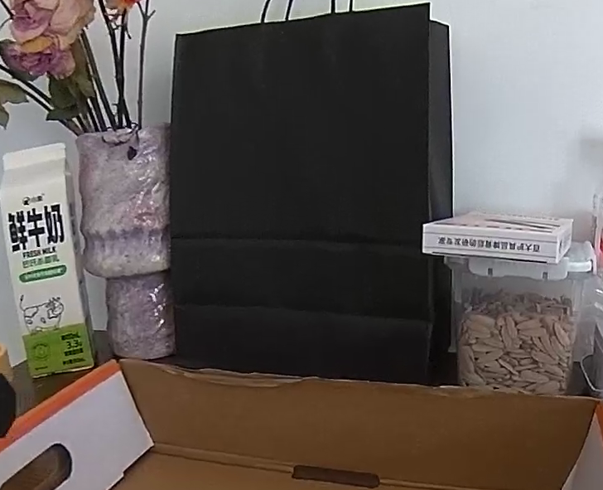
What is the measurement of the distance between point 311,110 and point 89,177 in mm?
237

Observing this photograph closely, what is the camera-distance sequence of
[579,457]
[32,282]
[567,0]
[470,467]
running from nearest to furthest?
[579,457]
[470,467]
[567,0]
[32,282]

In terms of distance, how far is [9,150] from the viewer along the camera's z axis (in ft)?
2.620

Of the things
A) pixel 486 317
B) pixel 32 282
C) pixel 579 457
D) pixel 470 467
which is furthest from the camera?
pixel 32 282

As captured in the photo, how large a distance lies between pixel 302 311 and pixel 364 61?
22.1 centimetres

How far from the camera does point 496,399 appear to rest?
1.074 feet

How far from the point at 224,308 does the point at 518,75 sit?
0.352 metres

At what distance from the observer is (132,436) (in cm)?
40.8

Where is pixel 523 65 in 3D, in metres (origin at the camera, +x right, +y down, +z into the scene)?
(0.200, -0.179, 0.543)

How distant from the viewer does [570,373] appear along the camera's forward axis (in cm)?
46.2

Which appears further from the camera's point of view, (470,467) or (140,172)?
(140,172)

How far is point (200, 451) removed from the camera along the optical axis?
41.0cm

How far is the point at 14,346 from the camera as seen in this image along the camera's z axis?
86.1 cm

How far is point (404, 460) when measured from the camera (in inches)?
14.00

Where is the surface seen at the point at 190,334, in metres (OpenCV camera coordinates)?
(-0.110, 0.084, 0.598)

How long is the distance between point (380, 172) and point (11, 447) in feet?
1.109

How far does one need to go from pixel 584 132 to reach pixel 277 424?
38.7 cm

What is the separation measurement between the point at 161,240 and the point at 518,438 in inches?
15.72

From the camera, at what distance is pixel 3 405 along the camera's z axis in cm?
16.1

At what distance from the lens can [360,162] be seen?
19.77 inches

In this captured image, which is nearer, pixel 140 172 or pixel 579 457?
pixel 579 457

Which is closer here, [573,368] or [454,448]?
[454,448]

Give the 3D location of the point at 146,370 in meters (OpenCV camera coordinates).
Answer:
(-0.109, 0.082, 0.413)
